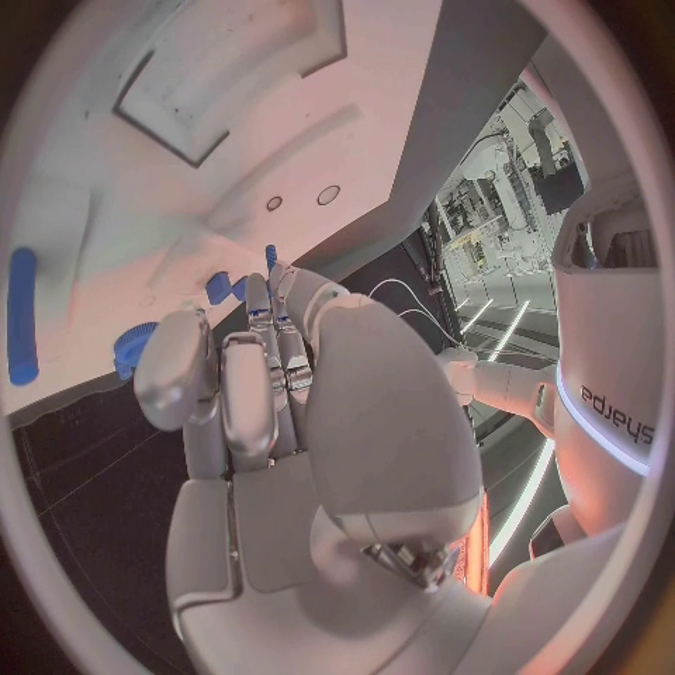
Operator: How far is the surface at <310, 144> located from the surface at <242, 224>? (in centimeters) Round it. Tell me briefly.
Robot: Around 7 cm.
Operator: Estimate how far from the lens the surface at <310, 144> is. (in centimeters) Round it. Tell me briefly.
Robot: Looks like 9 cm.
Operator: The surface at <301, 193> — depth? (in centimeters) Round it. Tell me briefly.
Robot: Somewhere near 13 cm.
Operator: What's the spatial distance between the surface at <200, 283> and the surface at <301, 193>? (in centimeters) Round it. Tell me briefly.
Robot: Best guess: 11 cm.
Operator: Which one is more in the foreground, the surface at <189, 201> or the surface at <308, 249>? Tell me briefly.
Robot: Should be the surface at <189, 201>.
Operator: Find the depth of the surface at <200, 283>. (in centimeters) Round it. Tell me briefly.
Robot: About 15 cm.
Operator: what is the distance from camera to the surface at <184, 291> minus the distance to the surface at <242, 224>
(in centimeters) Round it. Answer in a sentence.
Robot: Depth difference is 2 cm.
